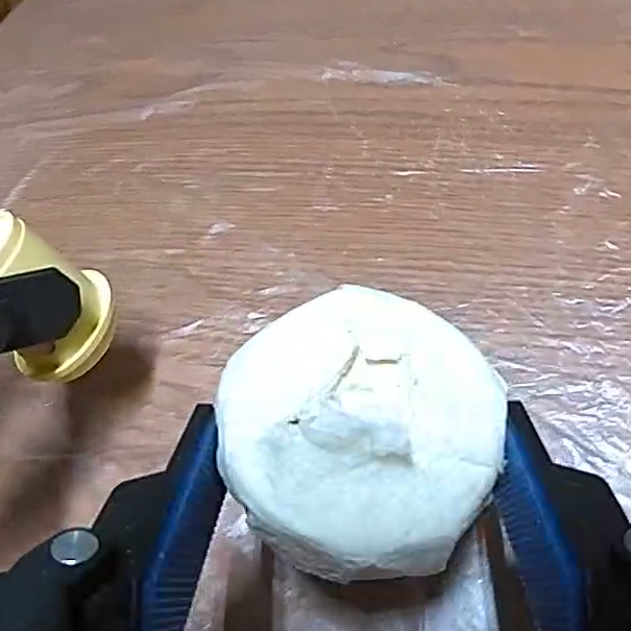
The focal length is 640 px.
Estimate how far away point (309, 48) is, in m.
0.28
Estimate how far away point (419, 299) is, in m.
0.19
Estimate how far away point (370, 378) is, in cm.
10.4
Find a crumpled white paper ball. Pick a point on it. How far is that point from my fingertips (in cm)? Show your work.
Where the fingertips would meet: pixel (368, 448), depth ≈ 12.9 cm
Crumpled white paper ball: pixel (363, 455), depth ≈ 9.7 cm
Ahead = object depth - fingertip depth = 9.7 - 12.9 = -3.2 cm
Right of the fingertips ≈ -0.1 cm
Down from the fingertips ≈ -0.8 cm
Distance = √(ahead² + right² + down²) = √((-3.2)² + (-0.1)² + (-0.8)²) = 3.3 cm
